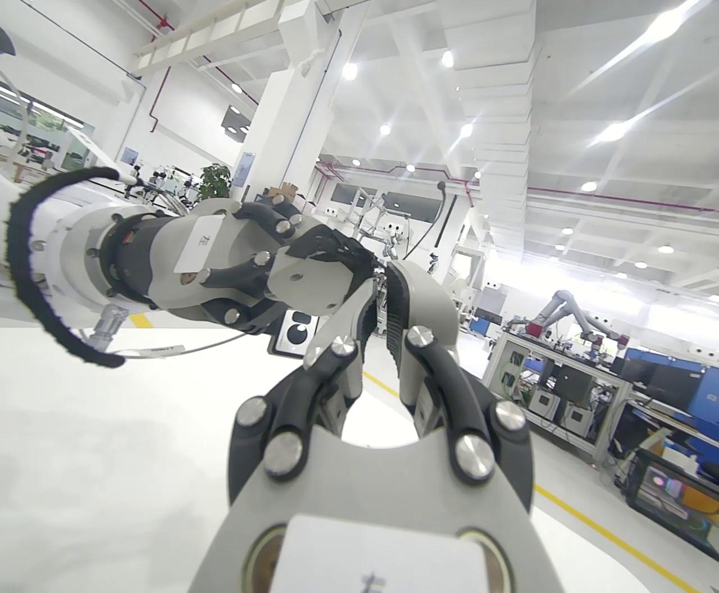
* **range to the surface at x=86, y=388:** 36 cm.
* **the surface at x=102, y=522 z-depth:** 23 cm.
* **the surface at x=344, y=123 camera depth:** 736 cm.
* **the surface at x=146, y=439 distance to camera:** 32 cm.
